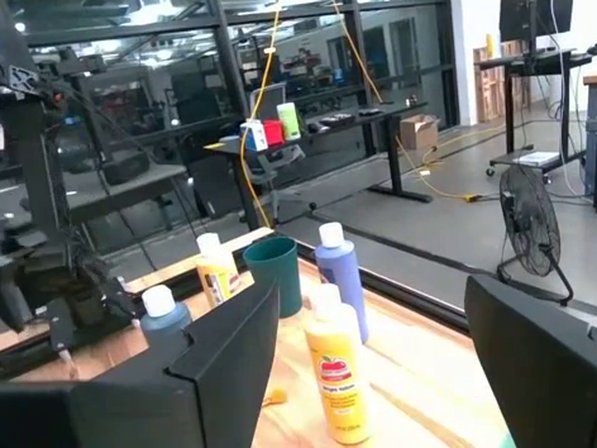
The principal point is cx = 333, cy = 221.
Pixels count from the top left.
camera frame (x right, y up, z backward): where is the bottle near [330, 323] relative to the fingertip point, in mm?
(-19, -72, -252)

